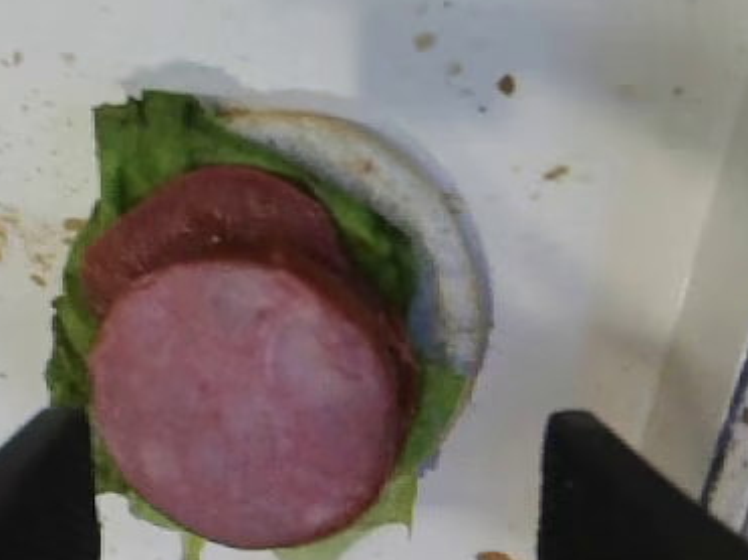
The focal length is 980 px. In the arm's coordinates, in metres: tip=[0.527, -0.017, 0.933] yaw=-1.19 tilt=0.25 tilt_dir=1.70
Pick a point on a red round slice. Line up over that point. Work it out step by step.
Red round slice: at (248, 411)
Where the gripper would land: (424, 240)
Offset right in the picture ≈ -0.028 m
Offset up in the picture ≈ -0.027 m
Picture right, in the arm's axes = (cos(yaw), sin(yaw)) = (cos(-1.19), sin(-1.19)) = (0.372, -0.928)
Picture up, in the arm's axes = (-sin(yaw), cos(yaw)) = (0.928, 0.372)
Move = offset right × picture right + offset up × picture up = -0.028 × (0.372, -0.928) + (-0.027) × (0.928, 0.372) = (-0.035, 0.016) m
Target = tip + move = (0.527, -0.017) + (-0.035, 0.016) = (0.492, -0.001) m
Distance to move = √((-0.035)² + 0.016²) = 0.038 m
Already lined up (within 0.02 m)? 0.038 ≥ 0.02, so no
